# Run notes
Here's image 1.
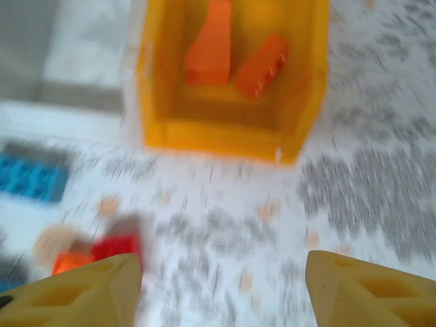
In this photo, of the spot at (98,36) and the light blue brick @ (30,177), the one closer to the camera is the light blue brick @ (30,177).
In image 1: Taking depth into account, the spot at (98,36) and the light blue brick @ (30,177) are 14.1 centimeters apart.
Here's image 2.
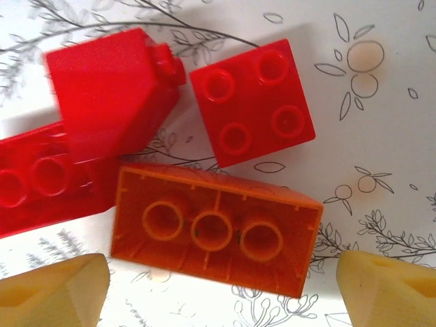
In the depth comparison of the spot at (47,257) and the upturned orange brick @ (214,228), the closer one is the upturned orange brick @ (214,228).
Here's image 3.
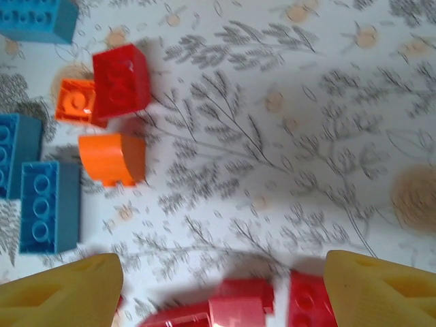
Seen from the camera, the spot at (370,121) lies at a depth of 16.2 centimeters.
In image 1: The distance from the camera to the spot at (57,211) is 22.8 centimeters.
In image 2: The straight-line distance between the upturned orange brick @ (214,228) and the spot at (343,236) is 5.2 centimeters.
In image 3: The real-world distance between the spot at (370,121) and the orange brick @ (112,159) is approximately 16.1 centimeters.
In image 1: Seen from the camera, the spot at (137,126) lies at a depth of 19.2 centimeters.
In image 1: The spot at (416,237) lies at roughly 23.8 centimeters from the camera.
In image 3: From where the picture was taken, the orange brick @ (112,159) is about 16.6 centimeters away.
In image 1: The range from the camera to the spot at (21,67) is 21.6 centimeters.
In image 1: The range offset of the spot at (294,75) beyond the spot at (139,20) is 3.7 centimeters.
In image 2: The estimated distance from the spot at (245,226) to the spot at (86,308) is 5.4 centimeters.
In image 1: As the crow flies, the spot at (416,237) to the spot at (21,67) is 37.2 centimeters.
